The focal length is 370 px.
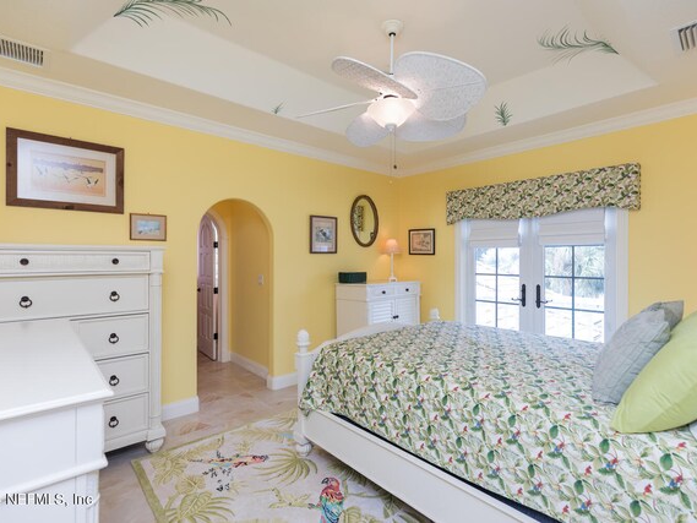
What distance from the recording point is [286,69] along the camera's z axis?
318cm

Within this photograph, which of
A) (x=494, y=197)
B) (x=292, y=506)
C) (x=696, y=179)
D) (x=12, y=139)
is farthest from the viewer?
(x=494, y=197)

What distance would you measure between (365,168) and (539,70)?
2163mm

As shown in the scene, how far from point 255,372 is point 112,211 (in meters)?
2.41

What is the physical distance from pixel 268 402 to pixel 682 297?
3694 mm

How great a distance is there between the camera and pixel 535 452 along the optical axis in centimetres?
138

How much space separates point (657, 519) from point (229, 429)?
8.96 feet

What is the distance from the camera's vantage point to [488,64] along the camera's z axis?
123 inches

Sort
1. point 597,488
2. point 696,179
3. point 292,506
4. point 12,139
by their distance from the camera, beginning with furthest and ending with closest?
point 696,179 > point 12,139 > point 292,506 > point 597,488

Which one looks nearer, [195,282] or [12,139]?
[12,139]

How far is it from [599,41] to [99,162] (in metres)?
3.86

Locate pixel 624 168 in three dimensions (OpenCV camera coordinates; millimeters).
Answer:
(2384, -806, 3207)

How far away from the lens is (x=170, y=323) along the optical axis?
10.6 ft

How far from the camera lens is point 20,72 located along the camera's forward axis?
2.50 metres

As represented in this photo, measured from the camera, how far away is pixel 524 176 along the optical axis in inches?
153

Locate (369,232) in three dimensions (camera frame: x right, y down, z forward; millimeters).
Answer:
(274, -389, 4876)

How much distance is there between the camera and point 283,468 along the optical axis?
2428mm

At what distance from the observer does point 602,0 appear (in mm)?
1993

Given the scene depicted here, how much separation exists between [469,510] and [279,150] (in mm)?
3490

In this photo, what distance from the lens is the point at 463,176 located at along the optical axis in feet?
14.5

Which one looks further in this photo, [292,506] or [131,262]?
[131,262]

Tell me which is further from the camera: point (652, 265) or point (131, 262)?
point (652, 265)

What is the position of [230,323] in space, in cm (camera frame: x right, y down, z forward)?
(-158, 84, 496)
